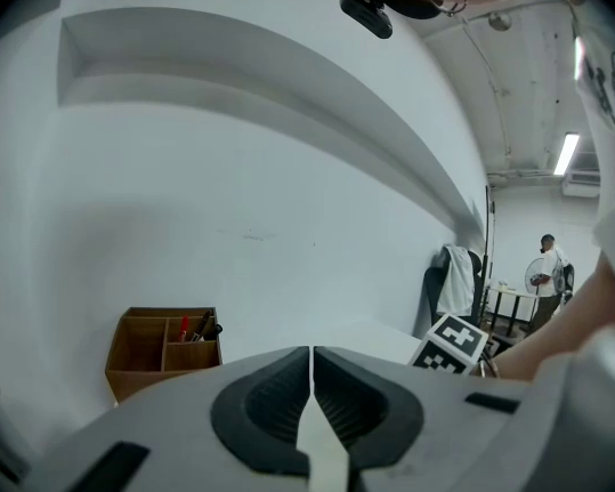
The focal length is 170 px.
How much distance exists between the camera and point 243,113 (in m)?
0.368

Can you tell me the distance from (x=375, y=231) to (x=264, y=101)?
0.570m

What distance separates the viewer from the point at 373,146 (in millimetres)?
627

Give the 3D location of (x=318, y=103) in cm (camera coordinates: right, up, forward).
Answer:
(3.6, 45.5, 46.5)

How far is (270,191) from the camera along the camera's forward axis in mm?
421

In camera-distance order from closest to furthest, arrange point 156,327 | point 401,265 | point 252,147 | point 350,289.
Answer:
point 156,327
point 252,147
point 350,289
point 401,265

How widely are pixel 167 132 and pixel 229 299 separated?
0.411m

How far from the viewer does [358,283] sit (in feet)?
1.985

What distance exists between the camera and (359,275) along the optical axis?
0.607m

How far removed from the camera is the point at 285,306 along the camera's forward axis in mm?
454

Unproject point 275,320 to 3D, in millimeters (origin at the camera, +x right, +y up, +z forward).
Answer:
(-87, -201, 438)

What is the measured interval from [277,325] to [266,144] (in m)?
0.485

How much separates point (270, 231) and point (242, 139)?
0.239 m

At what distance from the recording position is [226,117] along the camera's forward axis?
348 mm

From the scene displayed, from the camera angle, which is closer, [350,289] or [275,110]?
[275,110]

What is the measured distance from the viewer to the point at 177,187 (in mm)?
308

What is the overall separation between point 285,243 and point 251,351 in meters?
0.306

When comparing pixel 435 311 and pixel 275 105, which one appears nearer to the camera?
pixel 275 105

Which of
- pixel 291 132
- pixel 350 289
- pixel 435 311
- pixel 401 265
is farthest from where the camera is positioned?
pixel 435 311

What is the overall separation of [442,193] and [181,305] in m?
1.408

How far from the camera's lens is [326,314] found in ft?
1.748

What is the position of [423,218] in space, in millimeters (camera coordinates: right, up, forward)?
(674, 167, 889)
